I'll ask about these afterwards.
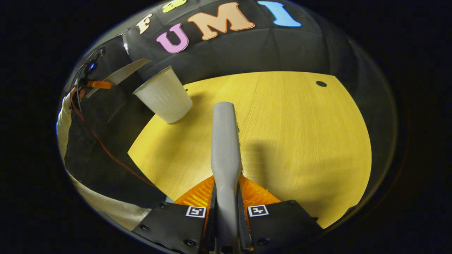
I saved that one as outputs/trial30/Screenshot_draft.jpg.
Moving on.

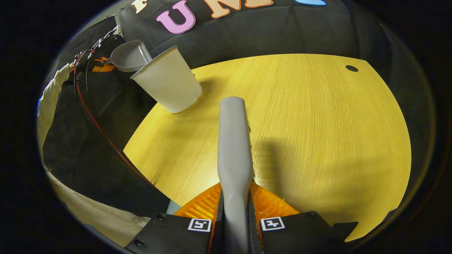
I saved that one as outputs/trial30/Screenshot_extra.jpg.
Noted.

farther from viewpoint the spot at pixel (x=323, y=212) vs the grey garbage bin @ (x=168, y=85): grey garbage bin @ (x=168, y=85)
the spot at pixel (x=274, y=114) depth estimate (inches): 9.8
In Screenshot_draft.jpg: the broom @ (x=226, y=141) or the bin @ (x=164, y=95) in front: broom
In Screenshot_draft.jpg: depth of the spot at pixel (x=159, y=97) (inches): 11.3
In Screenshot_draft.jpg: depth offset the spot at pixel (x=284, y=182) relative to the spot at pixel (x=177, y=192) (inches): -2.1
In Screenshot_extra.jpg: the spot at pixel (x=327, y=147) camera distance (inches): 6.6
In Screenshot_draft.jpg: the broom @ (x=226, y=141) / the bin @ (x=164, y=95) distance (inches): 11.4
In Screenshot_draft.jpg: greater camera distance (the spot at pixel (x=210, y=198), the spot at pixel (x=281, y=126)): spot at pixel (x=281, y=126)
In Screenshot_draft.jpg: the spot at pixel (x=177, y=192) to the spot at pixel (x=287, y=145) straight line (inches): 10.2
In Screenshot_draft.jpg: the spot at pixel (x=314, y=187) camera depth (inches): 5.4
